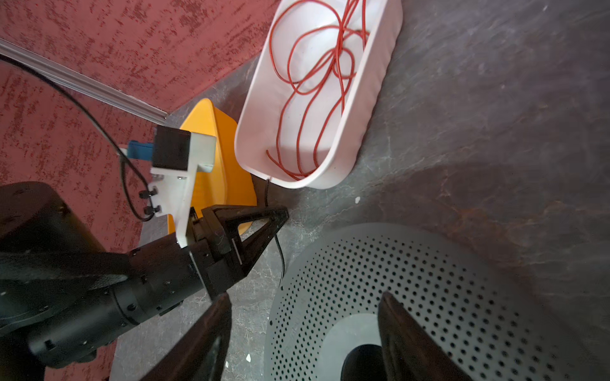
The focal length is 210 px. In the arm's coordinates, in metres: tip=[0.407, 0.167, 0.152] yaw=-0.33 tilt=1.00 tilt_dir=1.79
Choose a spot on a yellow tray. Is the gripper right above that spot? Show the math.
Yellow tray: pixel (225, 181)
Where the gripper would land: (364, 291)
Error right in the image ≈ -0.174 m
Error up in the image ≈ 0.113 m
Image right, in the arm's axes = (cos(yaw), sin(yaw)) = (cos(-0.33), sin(-0.33)) = (0.946, -0.324)
Image up, in the arm's axes = (-sin(yaw), cos(yaw)) = (0.324, 0.946)
Move = error right · image right + error up · image up = -0.174 · (0.946, -0.324) + 0.113 · (0.324, 0.946) = (-0.128, 0.163) m
Goal = tip + move = (0.407, 0.167) + (-0.128, 0.163) = (0.279, 0.330) m
Length of the move = √((-0.128)² + 0.163²) = 0.207 m
Lined up (within 0.02 m)? 0.207 ≥ 0.02, so no
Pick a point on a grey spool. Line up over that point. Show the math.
Grey spool: pixel (498, 335)
Where the gripper would land: (364, 291)
Error right in the image ≈ 0.066 m
Error up in the image ≈ -0.014 m
Image right, in the arm's axes = (cos(yaw), sin(yaw)) = (cos(-0.33), sin(-0.33)) = (0.946, -0.324)
Image up, in the arm's axes = (-sin(yaw), cos(yaw)) = (0.324, 0.946)
Move = error right · image right + error up · image up = 0.066 · (0.946, -0.324) + (-0.014) · (0.324, 0.946) = (0.058, -0.035) m
Goal = tip + move = (0.407, 0.167) + (0.058, -0.035) = (0.465, 0.132) m
Length of the move = √(0.058² + (-0.035)²) = 0.068 m
Lined up before the move (within 0.02 m)? 0.068 ≥ 0.02, so no
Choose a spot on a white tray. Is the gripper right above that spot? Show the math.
White tray: pixel (270, 93)
Where the gripper would land: (364, 291)
Error right in the image ≈ -0.121 m
Error up in the image ≈ 0.232 m
Image right, in the arm's axes = (cos(yaw), sin(yaw)) = (cos(-0.33), sin(-0.33)) = (0.946, -0.324)
Image up, in the arm's axes = (-sin(yaw), cos(yaw)) = (0.324, 0.946)
Move = error right · image right + error up · image up = -0.121 · (0.946, -0.324) + 0.232 · (0.324, 0.946) = (-0.039, 0.259) m
Goal = tip + move = (0.407, 0.167) + (-0.039, 0.259) = (0.368, 0.426) m
Length of the move = √((-0.039)² + 0.259²) = 0.262 m
Lined up (within 0.02 m)? 0.262 ≥ 0.02, so no
